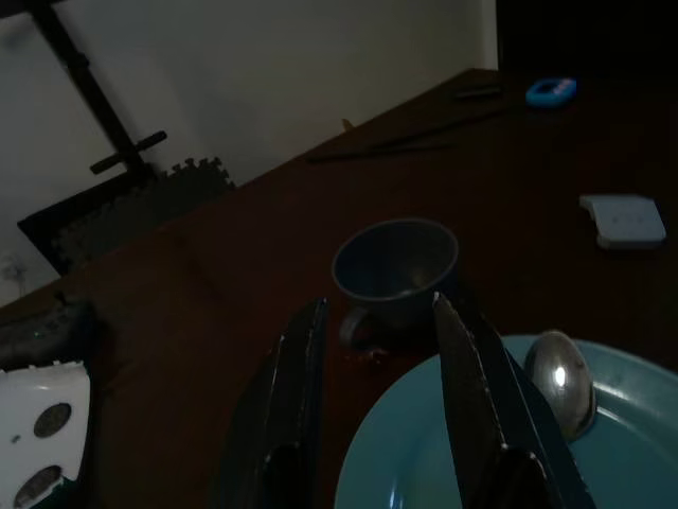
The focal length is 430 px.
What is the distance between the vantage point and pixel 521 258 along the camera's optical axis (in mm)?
373

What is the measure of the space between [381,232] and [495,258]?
10.5 cm

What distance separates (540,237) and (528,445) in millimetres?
357

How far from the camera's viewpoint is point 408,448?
257mm

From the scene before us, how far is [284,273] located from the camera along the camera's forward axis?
45.2 centimetres

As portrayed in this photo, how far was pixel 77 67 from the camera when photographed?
3.976 ft

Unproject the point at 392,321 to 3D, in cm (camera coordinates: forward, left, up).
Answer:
(30.1, -3.1, -4.5)

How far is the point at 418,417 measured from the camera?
26.8cm

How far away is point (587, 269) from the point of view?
0.344 m

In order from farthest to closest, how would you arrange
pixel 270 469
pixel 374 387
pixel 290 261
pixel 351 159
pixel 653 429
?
pixel 351 159 → pixel 290 261 → pixel 374 387 → pixel 653 429 → pixel 270 469

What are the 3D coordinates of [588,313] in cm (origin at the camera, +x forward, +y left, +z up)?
(31.1, -17.0, -4.1)

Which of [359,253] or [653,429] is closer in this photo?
[653,429]

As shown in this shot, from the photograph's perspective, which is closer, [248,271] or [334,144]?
[248,271]

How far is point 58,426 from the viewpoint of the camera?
350 millimetres

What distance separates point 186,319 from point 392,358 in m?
0.221

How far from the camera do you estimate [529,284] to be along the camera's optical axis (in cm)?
34.7

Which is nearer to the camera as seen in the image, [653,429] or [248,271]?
[653,429]

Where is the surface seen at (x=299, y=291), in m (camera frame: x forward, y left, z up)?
(0.419, 0.045, -0.034)

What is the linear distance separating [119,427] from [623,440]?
34.4 centimetres

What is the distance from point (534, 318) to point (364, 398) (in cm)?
13.5

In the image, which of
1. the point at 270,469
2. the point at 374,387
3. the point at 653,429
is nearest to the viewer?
the point at 270,469

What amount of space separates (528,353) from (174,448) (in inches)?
9.88

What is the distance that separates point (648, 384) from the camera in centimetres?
24.3
